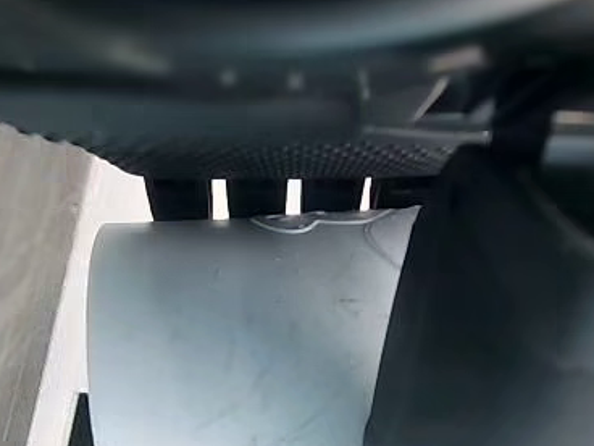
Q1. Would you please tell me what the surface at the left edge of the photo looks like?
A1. It is a greyish surface with wood-like streaks, beside a white strip.

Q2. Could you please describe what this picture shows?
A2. It is a blurry close-up of a smooth, curved, pale grey-blue object with dark parts above it and to its right, and a strip of greyish, streaked surface at the left.

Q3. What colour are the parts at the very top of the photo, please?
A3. Mostly black or dark grey

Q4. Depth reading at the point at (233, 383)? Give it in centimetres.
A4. ~7.9cm

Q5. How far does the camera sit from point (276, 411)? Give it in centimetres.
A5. ~7.7cm

